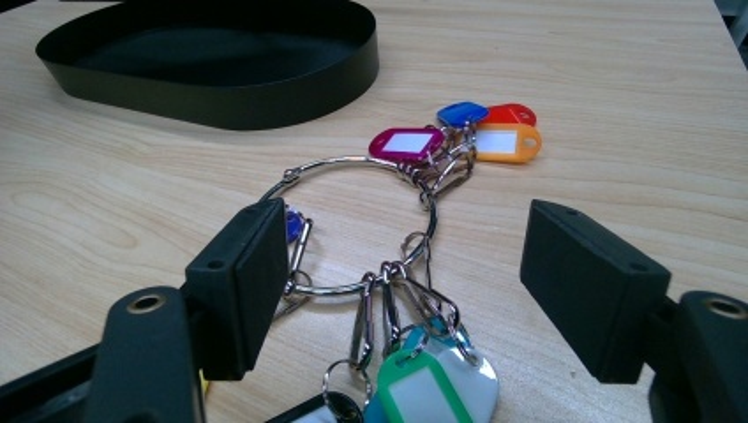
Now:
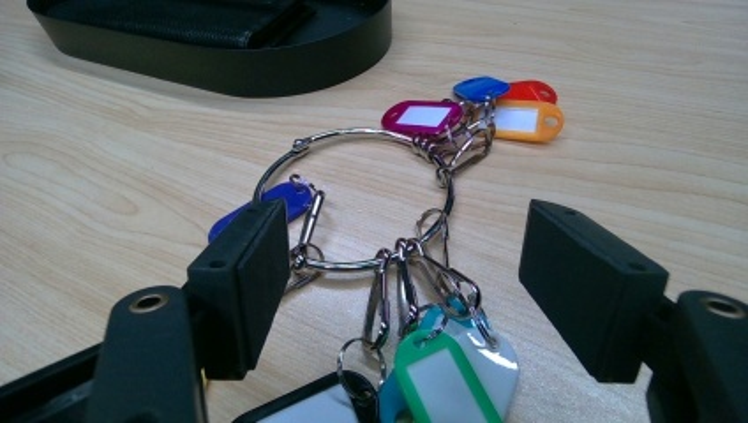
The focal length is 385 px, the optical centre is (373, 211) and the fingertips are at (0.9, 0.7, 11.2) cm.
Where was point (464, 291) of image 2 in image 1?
[445, 311]
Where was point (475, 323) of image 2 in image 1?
[456, 342]
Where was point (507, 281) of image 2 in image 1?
[488, 299]
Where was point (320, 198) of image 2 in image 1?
[308, 226]
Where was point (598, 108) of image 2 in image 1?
[577, 127]
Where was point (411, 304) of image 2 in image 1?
[394, 325]
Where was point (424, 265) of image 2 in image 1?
[408, 287]
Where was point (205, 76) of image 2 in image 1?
[202, 112]
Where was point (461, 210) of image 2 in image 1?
[444, 232]
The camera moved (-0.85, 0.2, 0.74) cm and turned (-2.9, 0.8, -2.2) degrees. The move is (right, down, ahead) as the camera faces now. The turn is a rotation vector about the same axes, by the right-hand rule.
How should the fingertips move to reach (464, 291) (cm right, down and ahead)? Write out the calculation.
In image 1: (445, 311)
Lens distortion: small
With the camera's turn undone = (445, 311) rotated by (2.9, -0.8, 2.2) degrees = (435, 293)
Parallax in x = 435 − 464 = -29 px
Pixels from centre = 435 − 373 = 62 px
Depth = (focal length × move right − pixels from centre × move ahead) ÷ parallax = (385 × (-0.85) − 62 × 0.74) ÷ (-29) = (-327.25 − 45.88) ÷ (-29) = -373.13 ÷ (-29) = 12.9 cm
Right of the camera = (x − centre x) × depth ÷ focal length = (464 − 373) × 12.9 ÷ 385 = 3.0 cm
Down from the camera = (y − centre y) × depth ÷ focal length = (291 − 211) × 12.9 ÷ 385 = 2.7 cm
From the fingertips = (right, down, depth) − fingertips = (3.0, 2.7, 12.9) − (0.9, 0.7, 11.2) = (2.1, 2.0, 1.7) cm
Between the fingers? no
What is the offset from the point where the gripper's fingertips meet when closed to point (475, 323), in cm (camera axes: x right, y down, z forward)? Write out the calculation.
In image 1: (456, 342)
Lens distortion: small
With the camera's turn undone = (456, 342) rotated by (2.9, -0.8, 2.2) degrees = (445, 323)
Parallax in x = 445 − 475 = -30 px
Pixels from centre = 445 − 373 = 72 px
Depth = (focal length × move right − pixels from centre × move ahead) ÷ parallax = (385 × (-0.85) − 72 × 0.74) ÷ (-30) = (-327.25 − 53.28) ÷ (-30) = -380.53 ÷ (-30) = 12.7 cm
Right of the camera = (x − centre x) × depth ÷ focal length = (475 − 373) × 12.7 ÷ 385 = 3.4 cm
Down from the camera = (y − centre y) × depth ÷ focal length = (323 − 211) × 12.7 ÷ 385 = 3.7 cm
From the fingertips = (right, down, depth) − fingertips = (3.4, 3.7, 12.7) − (0.9, 0.7, 11.2) = (2.5, 3.0, 1.5) cm
Between the fingers? no
